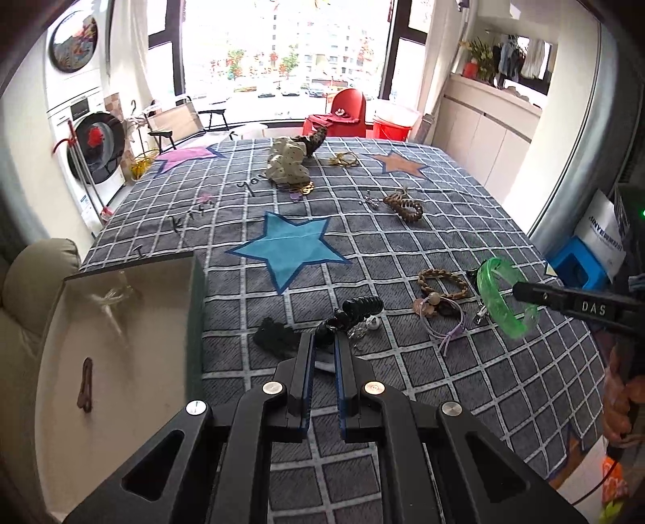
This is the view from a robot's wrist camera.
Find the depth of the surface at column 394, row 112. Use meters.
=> 1.62 m
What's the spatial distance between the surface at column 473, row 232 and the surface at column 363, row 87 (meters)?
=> 2.12 m
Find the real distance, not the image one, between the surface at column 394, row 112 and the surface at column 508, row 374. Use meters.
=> 2.04 m
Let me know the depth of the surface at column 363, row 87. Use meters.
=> 1.73 m
